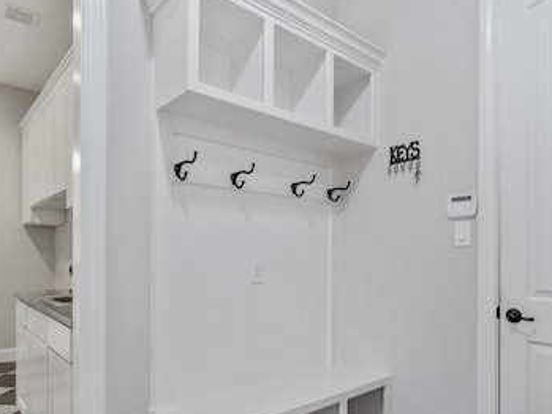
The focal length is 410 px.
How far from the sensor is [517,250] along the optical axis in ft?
5.52

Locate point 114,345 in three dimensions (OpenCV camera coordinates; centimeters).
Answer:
(-63, 55, 160)

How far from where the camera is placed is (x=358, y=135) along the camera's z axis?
2.22m

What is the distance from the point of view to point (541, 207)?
1.64 meters

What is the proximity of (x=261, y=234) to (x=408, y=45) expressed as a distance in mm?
1255

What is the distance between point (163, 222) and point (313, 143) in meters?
0.92

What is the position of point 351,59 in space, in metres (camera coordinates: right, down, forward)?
(0.40, -0.75, 2.22)

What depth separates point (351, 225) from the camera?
2.40 metres

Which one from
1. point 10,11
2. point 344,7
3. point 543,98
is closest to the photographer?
point 543,98

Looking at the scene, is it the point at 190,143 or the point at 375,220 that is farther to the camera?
the point at 375,220

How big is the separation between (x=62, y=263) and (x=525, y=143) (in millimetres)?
4344

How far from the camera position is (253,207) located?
2.13 m

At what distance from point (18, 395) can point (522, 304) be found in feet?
10.3

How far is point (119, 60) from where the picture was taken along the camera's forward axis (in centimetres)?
175

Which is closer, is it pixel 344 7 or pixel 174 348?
pixel 174 348

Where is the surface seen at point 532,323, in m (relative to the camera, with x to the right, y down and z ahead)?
(1.06, 0.48, 1.60)

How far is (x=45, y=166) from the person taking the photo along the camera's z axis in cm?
357

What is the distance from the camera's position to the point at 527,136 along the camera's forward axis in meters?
1.71

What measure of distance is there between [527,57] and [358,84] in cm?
89

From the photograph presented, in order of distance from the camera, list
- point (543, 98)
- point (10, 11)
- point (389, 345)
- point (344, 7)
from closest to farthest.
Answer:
point (543, 98)
point (389, 345)
point (344, 7)
point (10, 11)

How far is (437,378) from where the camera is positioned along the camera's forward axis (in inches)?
74.4

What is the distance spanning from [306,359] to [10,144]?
3.96 m
